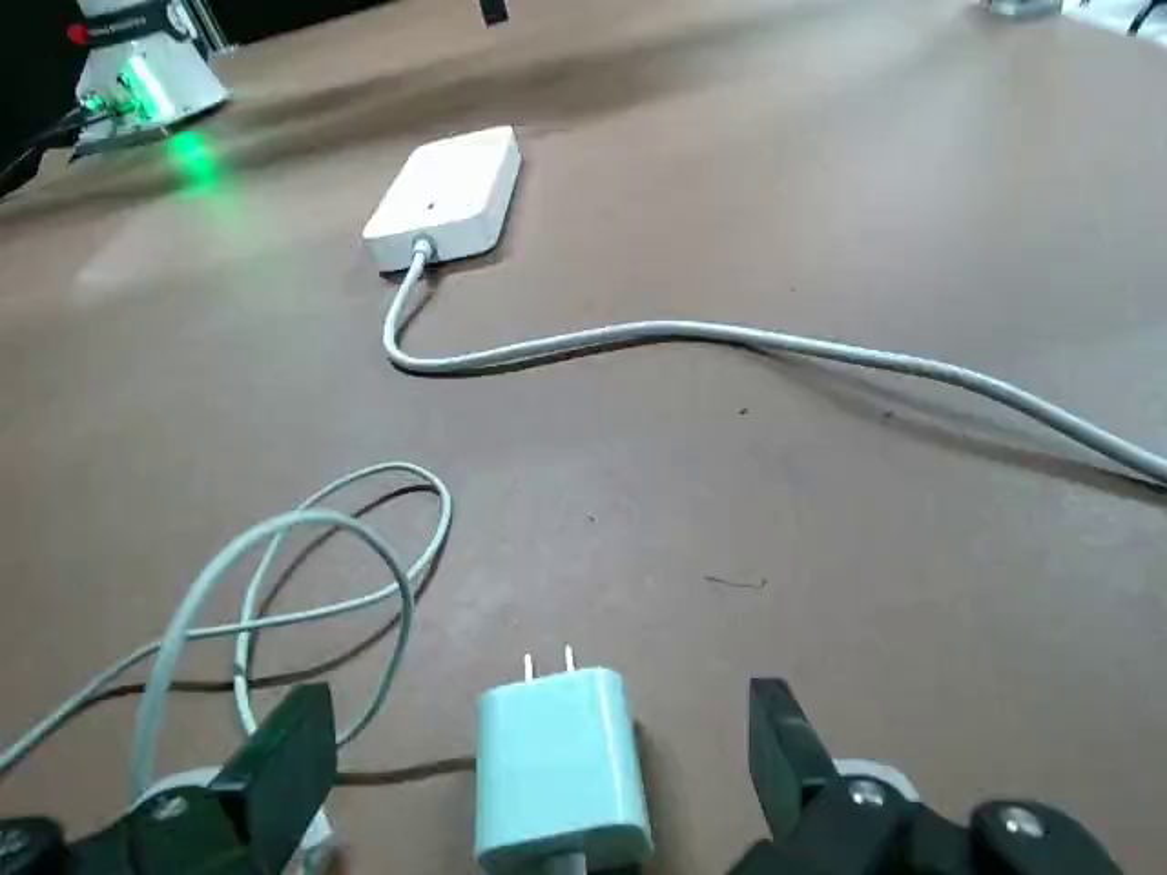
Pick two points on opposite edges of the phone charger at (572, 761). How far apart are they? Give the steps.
True size ≈ 4.2 cm
Edge pixels: (476, 761), (640, 761)
Size in the image = 640 - 476 = 164 px
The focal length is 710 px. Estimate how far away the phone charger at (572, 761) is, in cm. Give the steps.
Depth = focal length × true size / size in the image = 710 × 4.2 / 164 = 18.2 cm
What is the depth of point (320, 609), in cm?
26.1
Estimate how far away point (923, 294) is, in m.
0.33
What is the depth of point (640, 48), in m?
0.78
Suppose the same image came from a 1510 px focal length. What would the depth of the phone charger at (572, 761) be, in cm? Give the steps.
Depth = focal length × true size / size in the image = 1510 × 4.2 / 164 = 38.7 cm
